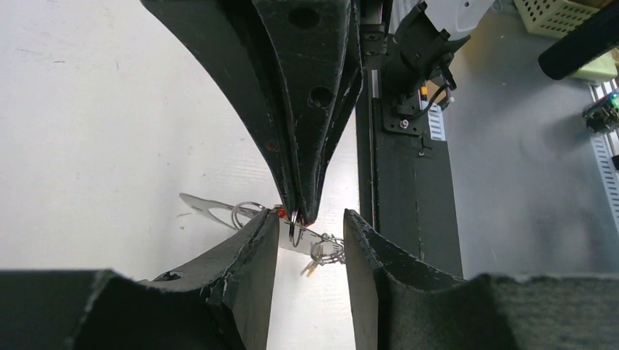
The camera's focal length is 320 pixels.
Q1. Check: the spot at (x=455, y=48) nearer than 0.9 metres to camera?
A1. yes

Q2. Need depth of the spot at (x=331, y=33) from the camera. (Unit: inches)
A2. 3.3 inches

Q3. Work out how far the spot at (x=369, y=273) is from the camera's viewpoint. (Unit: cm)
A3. 8.0 centimetres

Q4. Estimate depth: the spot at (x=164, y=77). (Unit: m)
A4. 0.439 metres

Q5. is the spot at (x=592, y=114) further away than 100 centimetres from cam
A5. no

